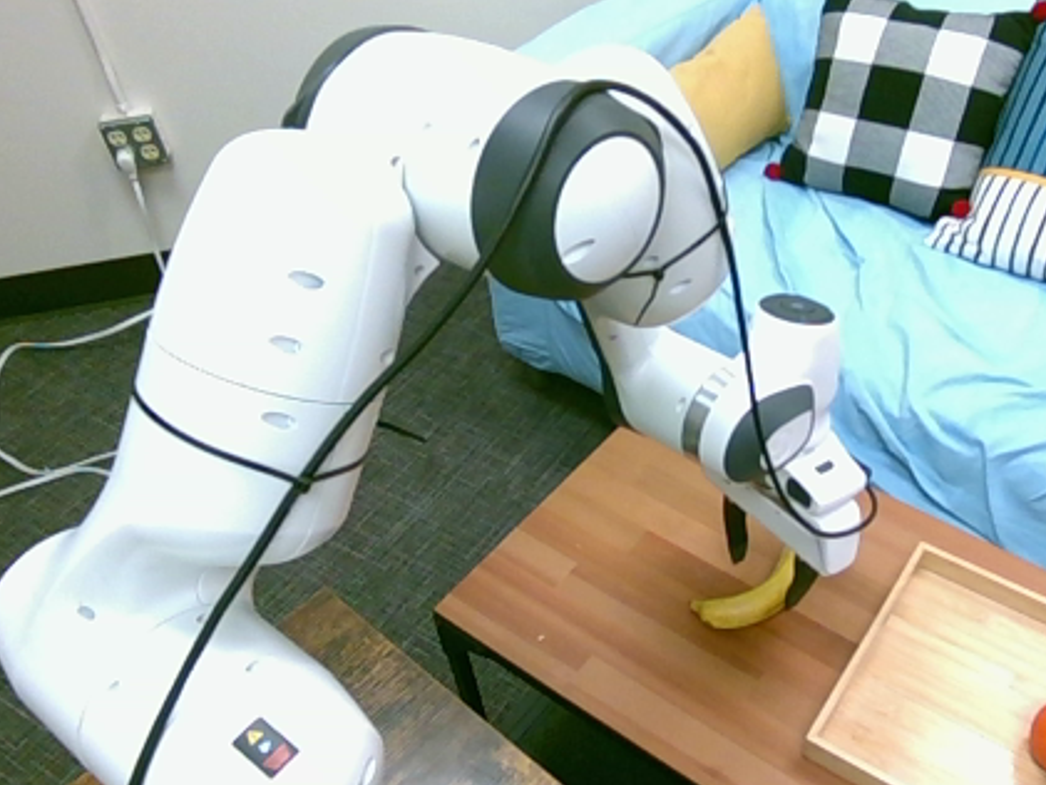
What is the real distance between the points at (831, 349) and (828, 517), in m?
0.163
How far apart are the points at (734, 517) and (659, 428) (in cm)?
24.7
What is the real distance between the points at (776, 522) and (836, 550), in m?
0.080
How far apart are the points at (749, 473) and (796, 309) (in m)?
0.153
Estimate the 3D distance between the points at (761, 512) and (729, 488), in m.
0.052
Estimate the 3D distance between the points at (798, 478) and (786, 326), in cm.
15.2
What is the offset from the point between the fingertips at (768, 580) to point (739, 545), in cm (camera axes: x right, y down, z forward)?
-3.3, -3.8, 0.3
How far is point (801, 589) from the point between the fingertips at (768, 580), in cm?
6.2
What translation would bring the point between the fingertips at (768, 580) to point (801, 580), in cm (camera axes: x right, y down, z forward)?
2.4, -0.9, -7.5
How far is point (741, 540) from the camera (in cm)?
110.6
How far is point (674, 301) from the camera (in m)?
0.655
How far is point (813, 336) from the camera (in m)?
0.862
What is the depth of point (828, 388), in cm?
90.5
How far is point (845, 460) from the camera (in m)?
0.953
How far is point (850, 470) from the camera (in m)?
0.946
